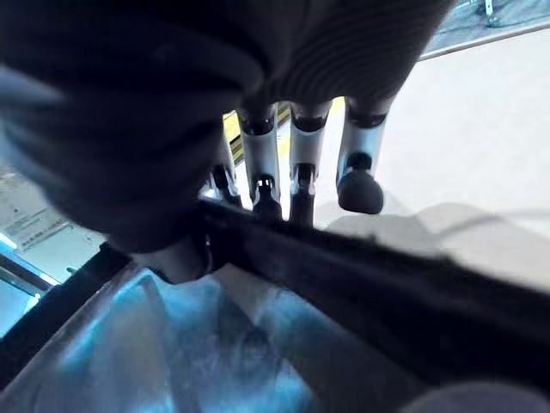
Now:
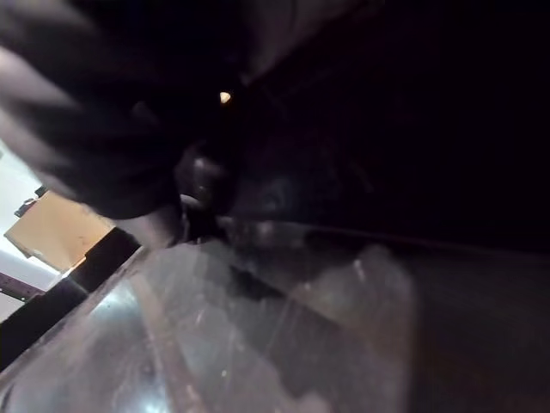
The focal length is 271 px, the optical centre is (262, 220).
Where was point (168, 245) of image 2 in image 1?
on the gripper
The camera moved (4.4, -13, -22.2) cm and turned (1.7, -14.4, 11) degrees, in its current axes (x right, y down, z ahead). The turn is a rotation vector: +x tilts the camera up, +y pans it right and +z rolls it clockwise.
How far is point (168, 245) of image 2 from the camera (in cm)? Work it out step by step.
In image 1: it moves with the camera, so can't triangulate
Depth by eye ≈ 10.6 cm
